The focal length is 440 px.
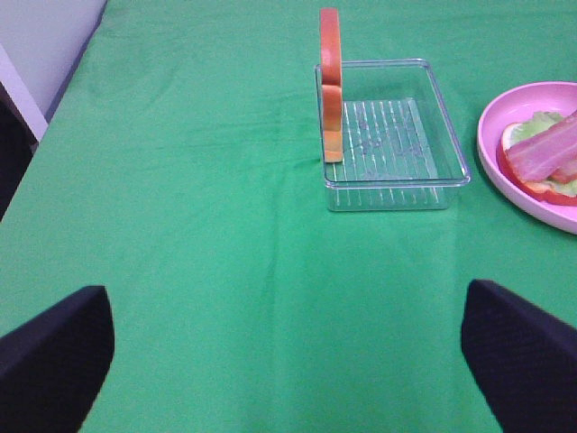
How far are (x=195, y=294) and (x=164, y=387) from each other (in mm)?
79

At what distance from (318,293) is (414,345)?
88 millimetres

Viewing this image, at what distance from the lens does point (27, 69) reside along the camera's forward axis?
579 mm

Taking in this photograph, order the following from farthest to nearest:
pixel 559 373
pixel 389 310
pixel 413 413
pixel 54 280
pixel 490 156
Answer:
pixel 490 156 > pixel 54 280 > pixel 389 310 > pixel 413 413 > pixel 559 373

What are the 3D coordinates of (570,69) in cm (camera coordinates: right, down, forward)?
(36.7, -16.4, 58.2)

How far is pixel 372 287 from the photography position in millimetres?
394

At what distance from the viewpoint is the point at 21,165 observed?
0.62 metres

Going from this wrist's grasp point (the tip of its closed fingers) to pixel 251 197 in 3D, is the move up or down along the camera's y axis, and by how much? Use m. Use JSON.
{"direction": "up", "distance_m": 0.031}

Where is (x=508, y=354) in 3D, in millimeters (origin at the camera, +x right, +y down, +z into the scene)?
(49, 35, 100)

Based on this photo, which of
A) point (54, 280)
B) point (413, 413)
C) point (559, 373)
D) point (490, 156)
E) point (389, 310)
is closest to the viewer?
point (559, 373)

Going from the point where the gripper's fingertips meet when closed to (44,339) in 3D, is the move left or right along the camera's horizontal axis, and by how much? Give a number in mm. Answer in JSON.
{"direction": "left", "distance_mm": 48}

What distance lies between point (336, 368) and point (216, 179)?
0.763 feet

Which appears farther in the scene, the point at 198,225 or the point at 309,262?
the point at 198,225

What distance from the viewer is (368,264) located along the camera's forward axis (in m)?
0.41

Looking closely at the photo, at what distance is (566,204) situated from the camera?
433 mm

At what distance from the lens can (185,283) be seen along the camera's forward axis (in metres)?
0.40

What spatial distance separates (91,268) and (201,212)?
11.3 centimetres

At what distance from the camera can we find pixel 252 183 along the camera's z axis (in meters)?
0.48

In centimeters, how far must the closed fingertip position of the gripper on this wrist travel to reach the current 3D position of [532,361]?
5.8

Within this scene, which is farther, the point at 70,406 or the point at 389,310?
the point at 389,310

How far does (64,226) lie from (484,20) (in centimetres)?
62.9

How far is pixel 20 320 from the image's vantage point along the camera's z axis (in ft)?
1.26

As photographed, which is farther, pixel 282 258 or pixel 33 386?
pixel 282 258

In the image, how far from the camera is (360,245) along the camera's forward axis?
16.61 inches

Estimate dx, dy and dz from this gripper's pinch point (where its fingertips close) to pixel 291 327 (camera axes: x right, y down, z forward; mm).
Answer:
(4, 78, 252)

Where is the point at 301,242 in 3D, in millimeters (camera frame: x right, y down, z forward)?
(14, 43, 426)

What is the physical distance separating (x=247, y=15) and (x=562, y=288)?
22.10 inches
